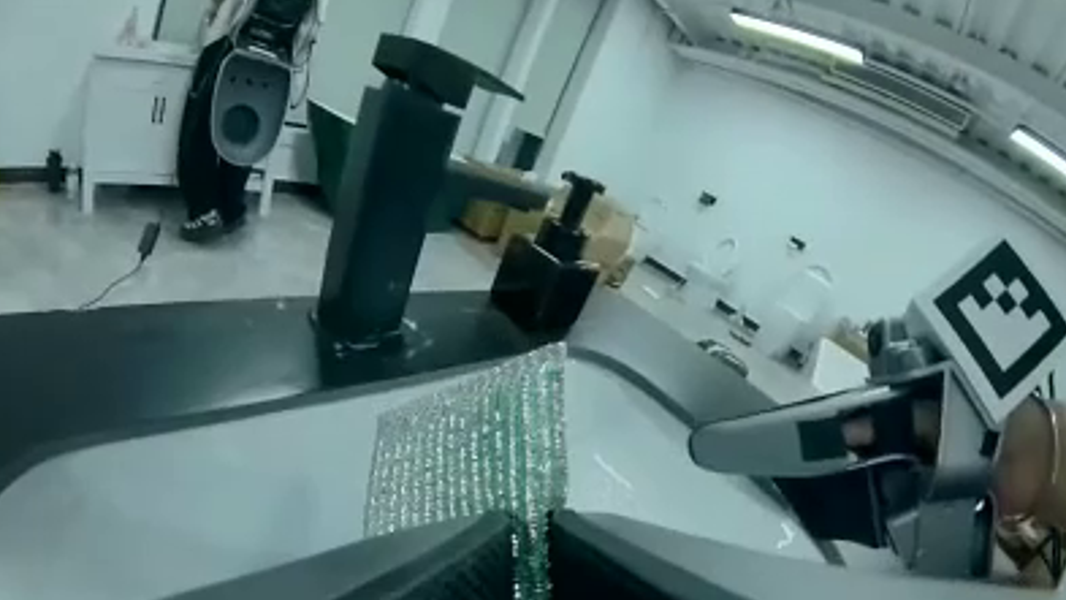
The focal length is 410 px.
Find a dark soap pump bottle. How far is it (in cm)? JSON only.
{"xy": [541, 289], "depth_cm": 34.7}
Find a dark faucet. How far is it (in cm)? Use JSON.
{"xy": [397, 177], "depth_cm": 20.1}
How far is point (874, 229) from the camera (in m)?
3.043
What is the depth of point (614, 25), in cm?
340.7
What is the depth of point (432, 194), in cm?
21.8
